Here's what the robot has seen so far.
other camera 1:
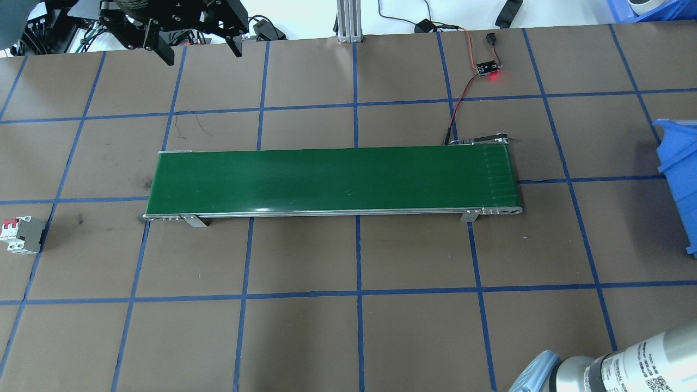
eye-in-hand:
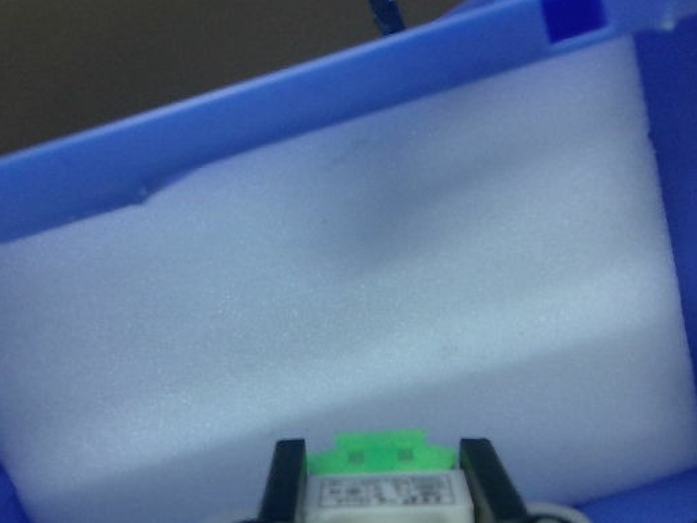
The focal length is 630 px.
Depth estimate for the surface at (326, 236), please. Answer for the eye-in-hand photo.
About 24.3 cm
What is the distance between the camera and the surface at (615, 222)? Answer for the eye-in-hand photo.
About 24.6 cm
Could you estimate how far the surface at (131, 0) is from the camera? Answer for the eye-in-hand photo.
About 23.7 cm
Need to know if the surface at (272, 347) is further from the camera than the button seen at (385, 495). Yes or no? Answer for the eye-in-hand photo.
Yes
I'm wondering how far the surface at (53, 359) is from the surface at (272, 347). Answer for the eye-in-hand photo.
About 8.7 cm
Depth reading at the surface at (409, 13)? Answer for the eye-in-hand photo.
About 24.2 cm
